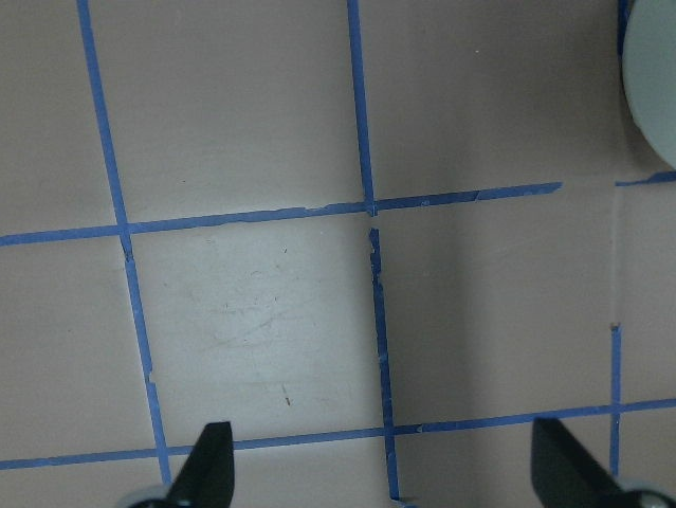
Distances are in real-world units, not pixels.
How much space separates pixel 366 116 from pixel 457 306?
0.21 m

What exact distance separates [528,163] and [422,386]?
25.0 centimetres

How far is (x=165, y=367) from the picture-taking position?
1.668ft

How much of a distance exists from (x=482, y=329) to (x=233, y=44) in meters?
0.37

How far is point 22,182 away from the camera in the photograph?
0.47 metres

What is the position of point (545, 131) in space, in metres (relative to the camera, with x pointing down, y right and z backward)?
(-0.117, 0.198, -0.465)

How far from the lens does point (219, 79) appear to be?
1.487ft

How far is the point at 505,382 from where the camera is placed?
51.5cm

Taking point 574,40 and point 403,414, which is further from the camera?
point 403,414

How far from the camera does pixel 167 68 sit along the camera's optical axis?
0.45 metres

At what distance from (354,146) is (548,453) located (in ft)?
1.22

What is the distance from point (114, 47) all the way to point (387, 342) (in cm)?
38.3

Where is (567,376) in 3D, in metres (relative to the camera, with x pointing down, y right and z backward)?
(0.129, 0.242, -0.514)

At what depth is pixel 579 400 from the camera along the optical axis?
20.45 inches

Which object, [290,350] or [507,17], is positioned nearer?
[507,17]

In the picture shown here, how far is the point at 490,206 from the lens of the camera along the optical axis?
0.48 metres

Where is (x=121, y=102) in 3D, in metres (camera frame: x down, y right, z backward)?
(-0.141, -0.202, -0.456)

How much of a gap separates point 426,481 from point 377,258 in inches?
10.09

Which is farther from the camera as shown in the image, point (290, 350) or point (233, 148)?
point (290, 350)

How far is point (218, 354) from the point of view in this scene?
0.51 meters

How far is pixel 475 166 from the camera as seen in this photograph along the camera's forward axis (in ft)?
1.54
